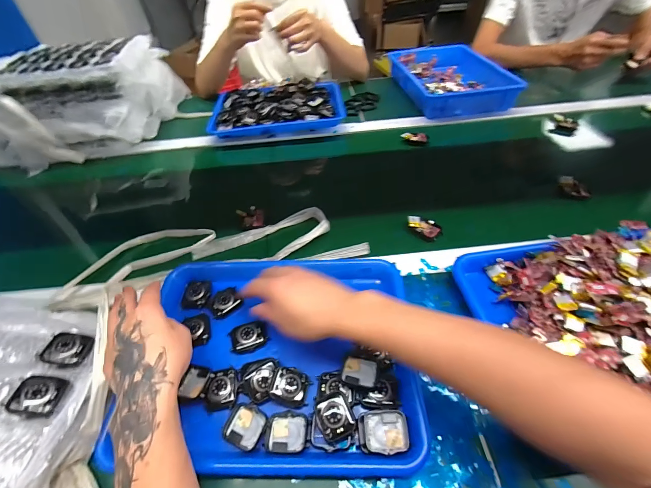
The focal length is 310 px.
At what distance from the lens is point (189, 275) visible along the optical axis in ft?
1.47

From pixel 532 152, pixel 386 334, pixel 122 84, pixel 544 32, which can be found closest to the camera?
pixel 386 334

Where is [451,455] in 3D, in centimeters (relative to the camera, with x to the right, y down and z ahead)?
(12.7, 21.4, 31.0)

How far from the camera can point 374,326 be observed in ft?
0.96

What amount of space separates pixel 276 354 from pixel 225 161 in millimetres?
627

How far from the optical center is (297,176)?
1.00 meters

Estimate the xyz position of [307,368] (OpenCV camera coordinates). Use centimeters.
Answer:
(-2.1, 15.3, 37.5)

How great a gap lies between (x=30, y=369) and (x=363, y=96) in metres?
0.86

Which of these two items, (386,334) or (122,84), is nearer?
(386,334)

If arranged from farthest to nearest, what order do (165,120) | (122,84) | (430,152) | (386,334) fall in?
(430,152), (165,120), (122,84), (386,334)

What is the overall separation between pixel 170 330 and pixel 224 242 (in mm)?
224

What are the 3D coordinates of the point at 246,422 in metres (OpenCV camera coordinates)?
(-0.086, 0.195, 0.334)

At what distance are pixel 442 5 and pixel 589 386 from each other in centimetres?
281.6

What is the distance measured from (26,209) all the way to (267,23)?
32.03 inches

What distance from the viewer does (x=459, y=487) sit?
29.4 cm

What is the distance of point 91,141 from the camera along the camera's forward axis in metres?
0.70

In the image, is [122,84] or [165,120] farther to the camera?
[165,120]

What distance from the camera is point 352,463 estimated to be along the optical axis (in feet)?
0.99

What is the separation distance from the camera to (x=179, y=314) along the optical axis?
0.42 metres

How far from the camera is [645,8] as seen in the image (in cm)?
91.8

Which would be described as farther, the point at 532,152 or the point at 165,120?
the point at 532,152

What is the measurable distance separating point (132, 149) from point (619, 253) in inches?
36.65

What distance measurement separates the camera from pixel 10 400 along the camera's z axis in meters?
0.29
